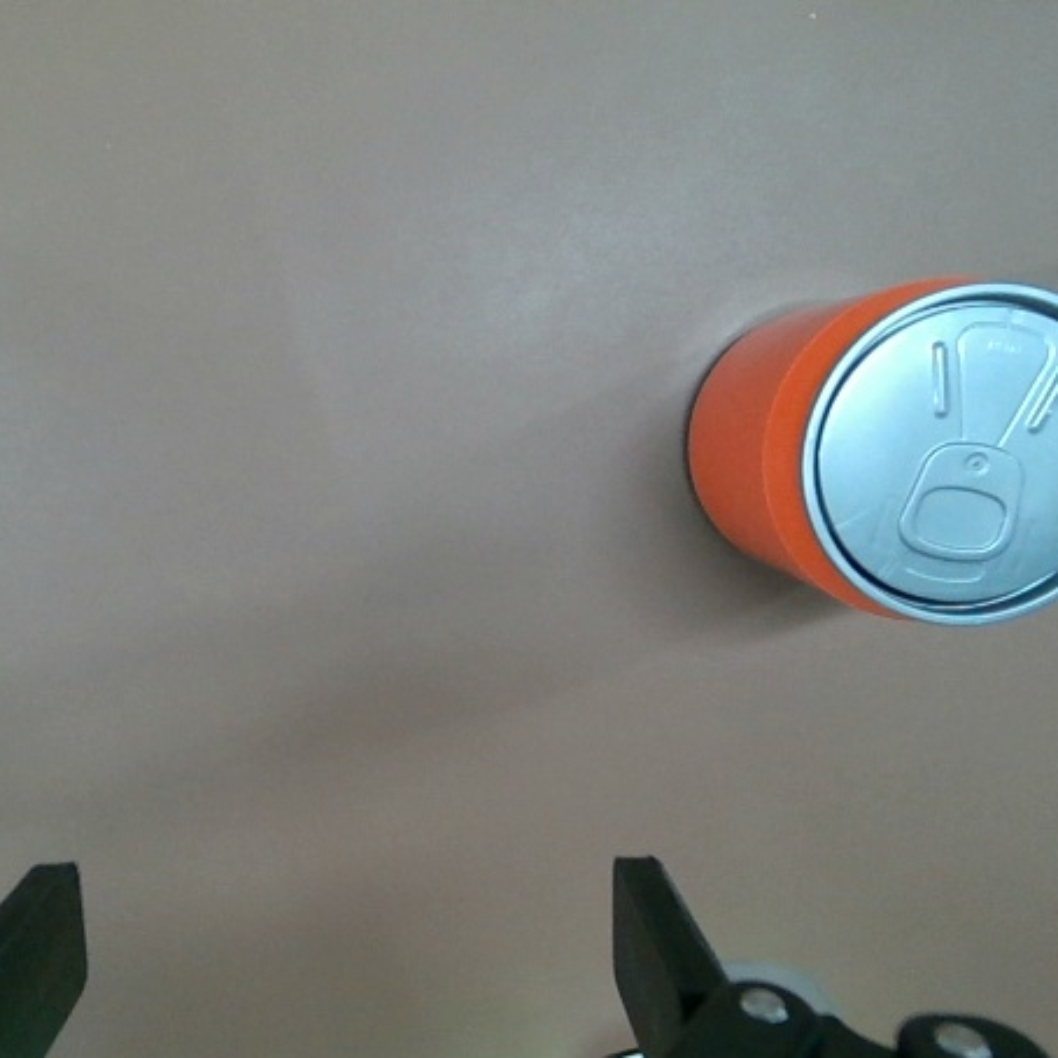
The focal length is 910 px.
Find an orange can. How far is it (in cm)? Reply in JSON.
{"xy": [924, 446], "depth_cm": 43.1}
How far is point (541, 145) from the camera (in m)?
0.611
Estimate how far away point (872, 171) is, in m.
0.597
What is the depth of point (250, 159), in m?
0.626
